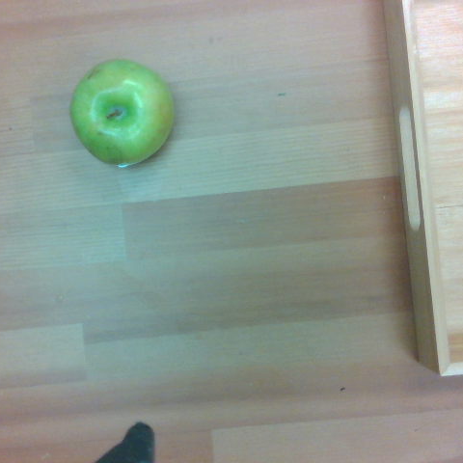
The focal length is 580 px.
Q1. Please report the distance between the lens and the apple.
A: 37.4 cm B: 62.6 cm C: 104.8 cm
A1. A

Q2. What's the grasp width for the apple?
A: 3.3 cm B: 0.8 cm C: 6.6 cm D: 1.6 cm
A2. C

